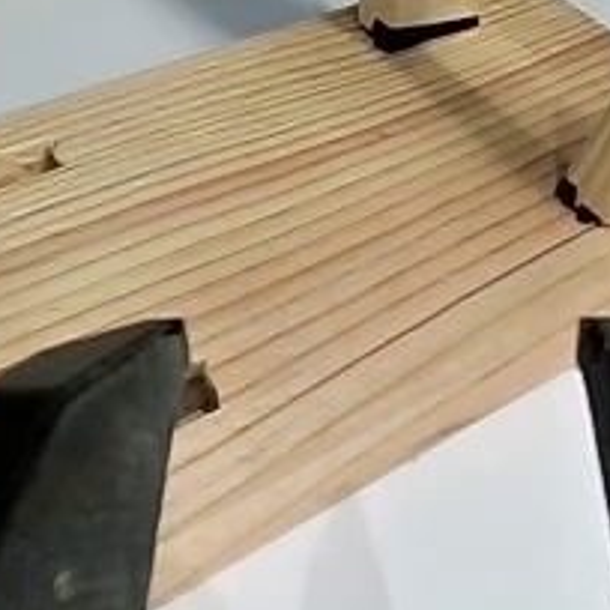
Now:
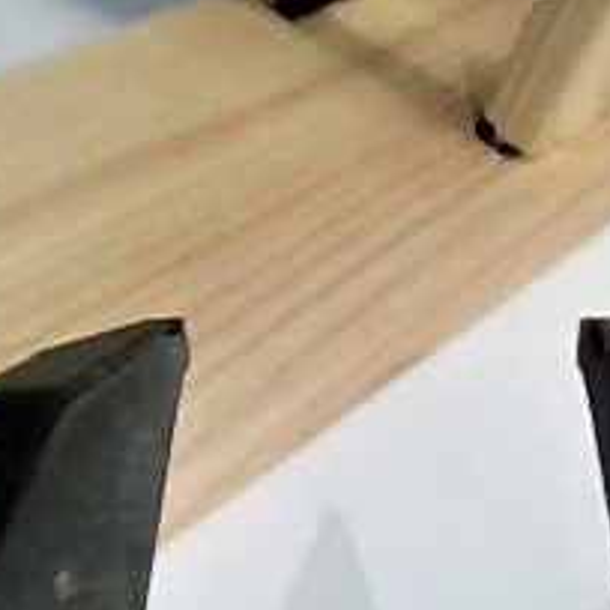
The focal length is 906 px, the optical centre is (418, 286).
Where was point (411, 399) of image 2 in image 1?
[455, 461]
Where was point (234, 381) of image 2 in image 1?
[283, 428]
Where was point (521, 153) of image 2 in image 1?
[600, 221]
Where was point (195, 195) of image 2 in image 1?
[269, 231]
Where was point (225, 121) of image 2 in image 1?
[309, 154]
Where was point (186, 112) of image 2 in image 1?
[273, 141]
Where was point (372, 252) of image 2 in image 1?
[433, 310]
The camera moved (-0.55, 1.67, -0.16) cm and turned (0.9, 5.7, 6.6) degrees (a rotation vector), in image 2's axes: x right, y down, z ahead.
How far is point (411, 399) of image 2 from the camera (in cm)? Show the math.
In image 1: (455, 461)
Lens distortion: small
Corrected for the turn = (455, 461) rotated by (-0.9, -5.7, -6.6) degrees = (386, 476)
Parallax in y = 476 - 399 = 77 px
Pixels from centre = 476 - 286 = 190 px
Depth = (focal length * move down - pixels from centre * move ahead) / parallax = (906 * 1.67 - 190 * (-0.16)) / 77 = (1513.02 - (-30.4)) / 77 = 1543.42 / 77 = 20.0 cm
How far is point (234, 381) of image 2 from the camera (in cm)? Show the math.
In image 1: (283, 428)
Lens distortion: small
Corrected for the turn = (283, 428) rotated by (-0.9, -5.7, -6.6) degrees = (207, 466)
Parallax in y = 466 - 381 = 85 px
Pixels from centre = 466 - 286 = 180 px
Depth = (focal length * move down - pixels from centre * move ahead) / parallax = (906 * 1.67 - 180 * (-0.16)) / 85 = (1513.02 - (-28.8)) / 85 = 1541.82 / 85 = 18.1 cm
